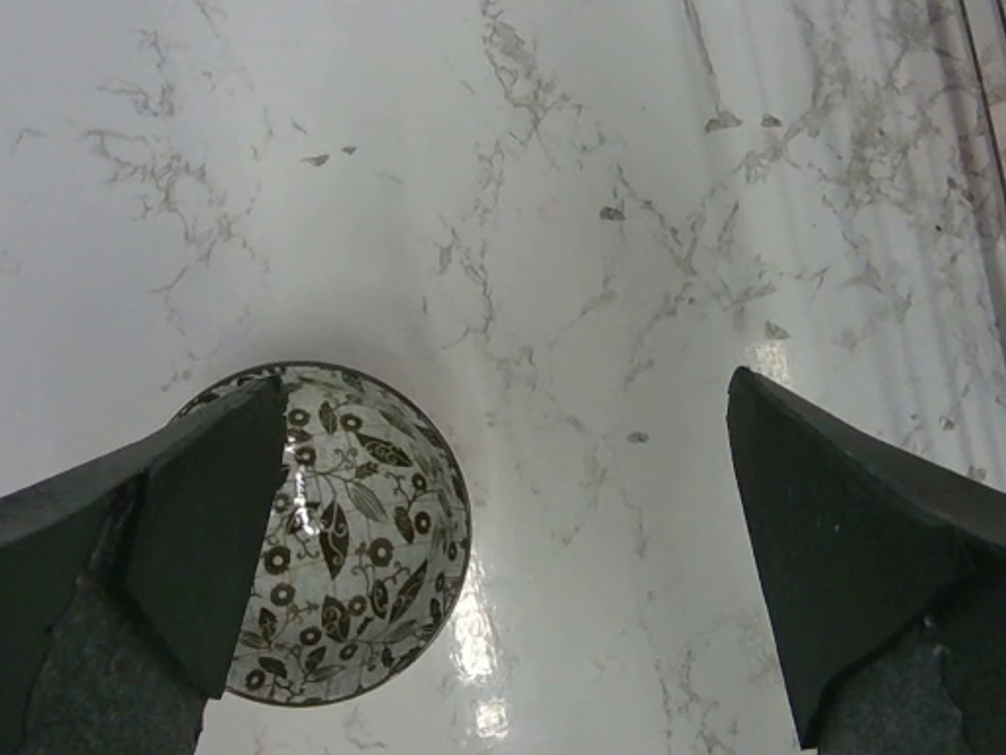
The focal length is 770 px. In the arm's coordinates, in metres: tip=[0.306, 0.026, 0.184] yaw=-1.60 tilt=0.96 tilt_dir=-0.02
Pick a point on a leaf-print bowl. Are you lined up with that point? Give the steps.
Leaf-print bowl: at (359, 575)
Spot straight below the gripper: (517, 375)
Error right in the picture ≈ -0.063 m
Error up in the picture ≈ -0.079 m
Picture right, in the arm's axes = (cos(yaw), sin(yaw)) = (cos(-1.60), sin(-1.60)) = (-0.029, -1.000)
Picture up, in the arm's axes = (-sin(yaw), cos(yaw)) = (1.000, -0.029)
Move = error right × picture right + error up × picture up = -0.063 × (-0.029, -1.000) + (-0.079) × (1.000, -0.029) = (-0.077, 0.065) m
New position = tip + move = (0.306, 0.026) + (-0.077, 0.065) = (0.229, 0.091) m
Length of the move = √((-0.077)² + 0.065²) = 0.101 m
Lined up (within 0.02 m)? 0.101 ≥ 0.02, so no
